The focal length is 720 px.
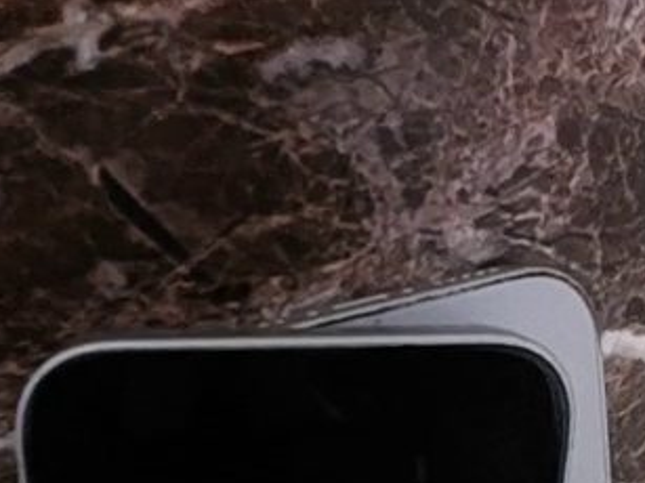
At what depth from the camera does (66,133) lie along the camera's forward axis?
0.09 metres

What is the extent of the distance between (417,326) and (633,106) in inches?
2.10

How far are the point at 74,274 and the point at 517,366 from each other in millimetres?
63

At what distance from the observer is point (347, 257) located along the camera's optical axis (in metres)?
0.10

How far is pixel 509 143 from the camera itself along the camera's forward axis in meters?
0.11

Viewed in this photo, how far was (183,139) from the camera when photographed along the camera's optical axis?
9.5cm

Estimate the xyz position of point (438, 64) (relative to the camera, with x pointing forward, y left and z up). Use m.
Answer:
(0.103, -0.017, 0.026)

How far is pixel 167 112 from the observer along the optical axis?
95 mm

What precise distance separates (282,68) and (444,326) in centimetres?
4.2

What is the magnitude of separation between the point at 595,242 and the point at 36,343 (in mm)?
86

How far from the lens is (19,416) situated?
91 millimetres

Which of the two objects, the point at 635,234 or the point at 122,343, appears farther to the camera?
the point at 635,234

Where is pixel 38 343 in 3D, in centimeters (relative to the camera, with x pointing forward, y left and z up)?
(9.2, 3.8, -1.3)

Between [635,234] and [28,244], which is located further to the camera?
[635,234]

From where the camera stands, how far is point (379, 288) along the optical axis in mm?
102

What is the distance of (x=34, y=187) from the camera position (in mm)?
91

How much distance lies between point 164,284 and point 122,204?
0.01 m

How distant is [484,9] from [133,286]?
66 mm

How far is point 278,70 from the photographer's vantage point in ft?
0.32

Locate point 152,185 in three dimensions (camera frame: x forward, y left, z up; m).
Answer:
(0.095, 0.023, 0.008)
